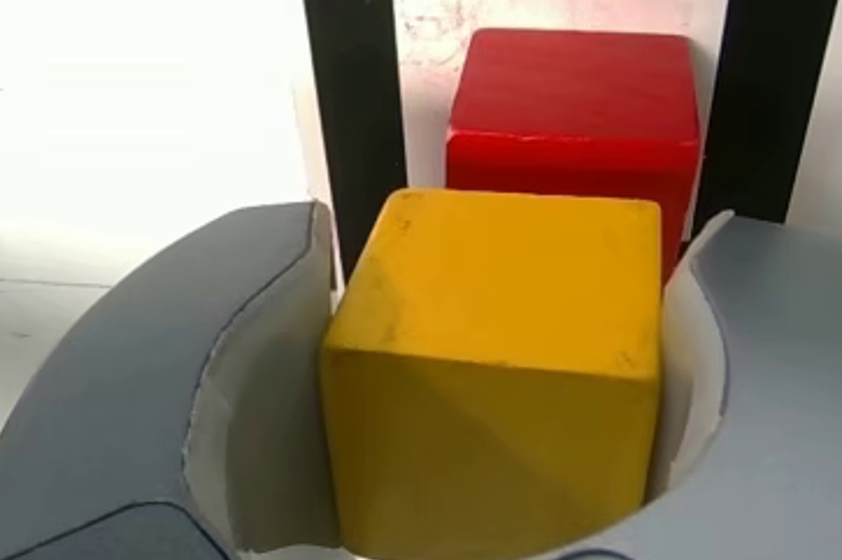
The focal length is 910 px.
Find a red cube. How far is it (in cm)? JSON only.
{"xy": [559, 110], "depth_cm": 15.0}
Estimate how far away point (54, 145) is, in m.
0.22
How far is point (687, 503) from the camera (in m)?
0.07
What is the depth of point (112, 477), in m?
0.08
